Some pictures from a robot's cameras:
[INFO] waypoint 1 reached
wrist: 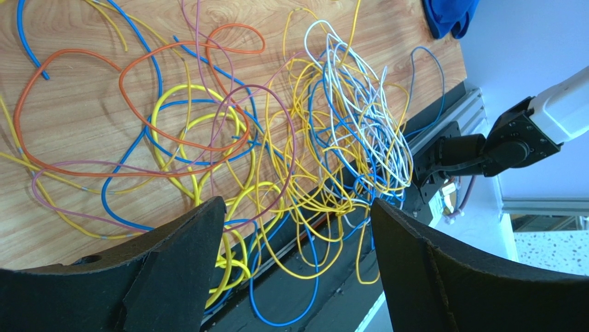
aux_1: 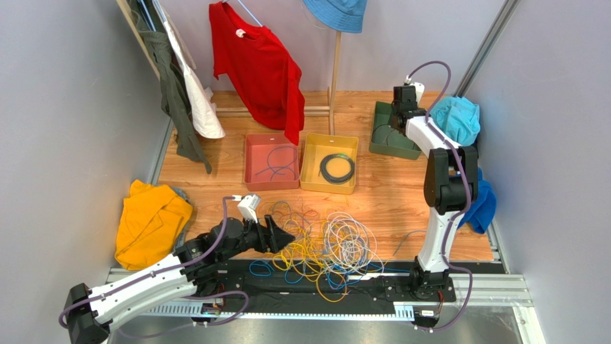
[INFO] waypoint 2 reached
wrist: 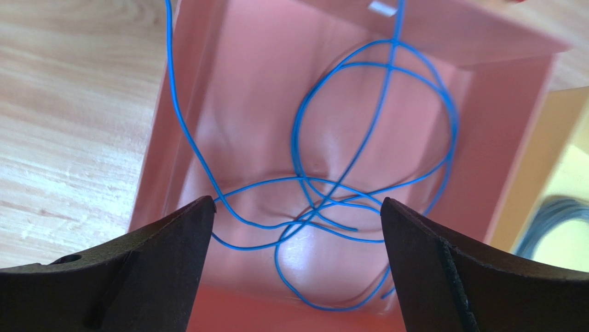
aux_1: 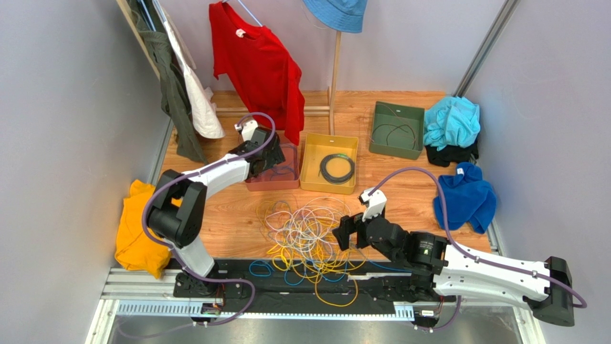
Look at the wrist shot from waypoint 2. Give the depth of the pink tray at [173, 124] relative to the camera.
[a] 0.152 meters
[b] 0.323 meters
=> [a] 0.152 meters
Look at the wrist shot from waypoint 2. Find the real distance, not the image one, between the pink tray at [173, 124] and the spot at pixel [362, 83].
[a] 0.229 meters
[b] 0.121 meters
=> [b] 0.121 meters
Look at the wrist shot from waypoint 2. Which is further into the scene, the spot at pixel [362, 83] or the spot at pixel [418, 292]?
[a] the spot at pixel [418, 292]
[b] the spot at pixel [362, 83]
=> [b] the spot at pixel [362, 83]
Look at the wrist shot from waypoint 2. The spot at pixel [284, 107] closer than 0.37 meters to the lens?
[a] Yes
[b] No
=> [a] Yes
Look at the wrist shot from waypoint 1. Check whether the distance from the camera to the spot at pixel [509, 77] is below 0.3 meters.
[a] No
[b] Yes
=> [a] No
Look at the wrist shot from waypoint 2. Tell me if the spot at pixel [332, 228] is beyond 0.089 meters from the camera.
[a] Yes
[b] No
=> [a] Yes
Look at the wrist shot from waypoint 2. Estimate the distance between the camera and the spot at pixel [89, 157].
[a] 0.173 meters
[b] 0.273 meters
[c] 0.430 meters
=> [a] 0.173 meters
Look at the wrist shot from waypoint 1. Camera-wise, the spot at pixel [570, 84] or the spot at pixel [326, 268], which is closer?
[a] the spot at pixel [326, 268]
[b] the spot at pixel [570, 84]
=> [a] the spot at pixel [326, 268]
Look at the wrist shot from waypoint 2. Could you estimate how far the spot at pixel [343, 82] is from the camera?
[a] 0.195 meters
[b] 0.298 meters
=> [a] 0.195 meters
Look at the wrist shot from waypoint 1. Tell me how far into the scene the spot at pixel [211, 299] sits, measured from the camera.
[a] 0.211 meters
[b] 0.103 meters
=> [a] 0.211 meters
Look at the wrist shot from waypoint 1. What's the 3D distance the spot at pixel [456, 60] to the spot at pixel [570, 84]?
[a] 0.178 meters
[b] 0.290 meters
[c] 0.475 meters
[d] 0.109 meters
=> [b] 0.290 meters
